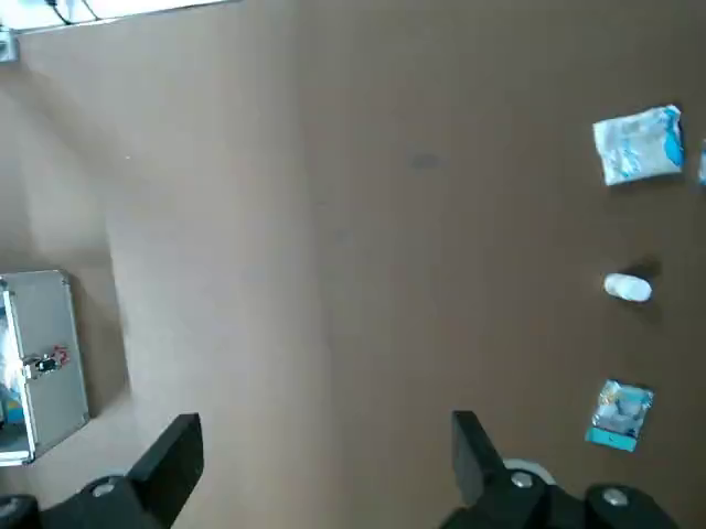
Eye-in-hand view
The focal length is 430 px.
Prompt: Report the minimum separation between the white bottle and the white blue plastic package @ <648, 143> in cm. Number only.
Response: 12.9

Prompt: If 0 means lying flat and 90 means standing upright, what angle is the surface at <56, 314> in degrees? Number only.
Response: 89

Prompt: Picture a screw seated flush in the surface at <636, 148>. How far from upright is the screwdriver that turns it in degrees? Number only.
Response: 5

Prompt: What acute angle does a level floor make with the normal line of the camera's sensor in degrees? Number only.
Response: 84

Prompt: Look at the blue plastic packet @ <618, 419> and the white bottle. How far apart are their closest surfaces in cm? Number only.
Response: 13.1

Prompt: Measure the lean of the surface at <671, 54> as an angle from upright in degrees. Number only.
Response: 90

